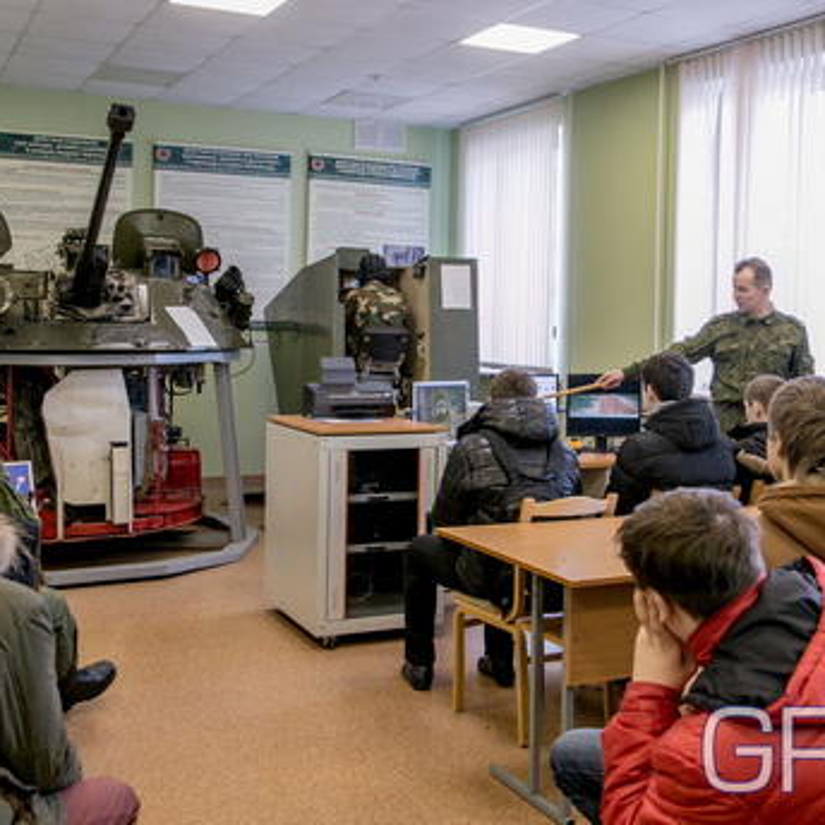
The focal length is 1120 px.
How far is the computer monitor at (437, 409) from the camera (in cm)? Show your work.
Edge pixels: (411, 409), (469, 409)
True size ≈ 30.5 cm
Apparent size = 469 − 411 = 58 px
Depth = focal length × true size / apparent size = 1120 × 30.5 / 58 = 589.0 cm
